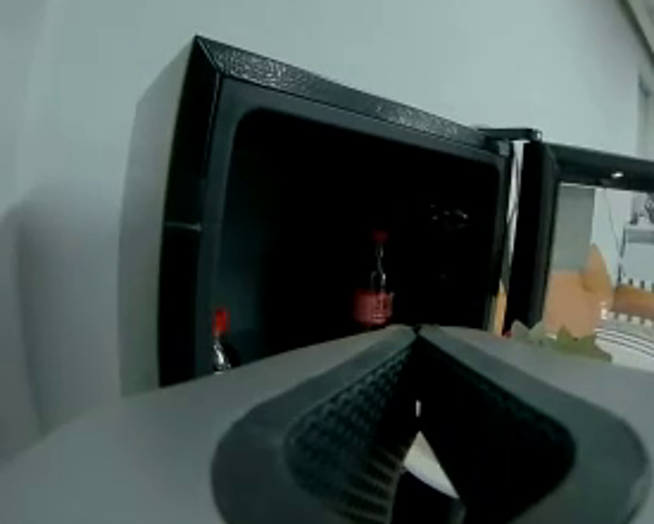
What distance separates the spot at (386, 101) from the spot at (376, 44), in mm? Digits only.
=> 686
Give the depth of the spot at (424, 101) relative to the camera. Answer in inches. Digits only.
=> 36.5
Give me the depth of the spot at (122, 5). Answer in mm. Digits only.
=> 505
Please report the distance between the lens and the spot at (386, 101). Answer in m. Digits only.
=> 0.258
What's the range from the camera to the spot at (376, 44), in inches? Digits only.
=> 31.2
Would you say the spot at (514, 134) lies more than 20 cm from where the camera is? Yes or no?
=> yes
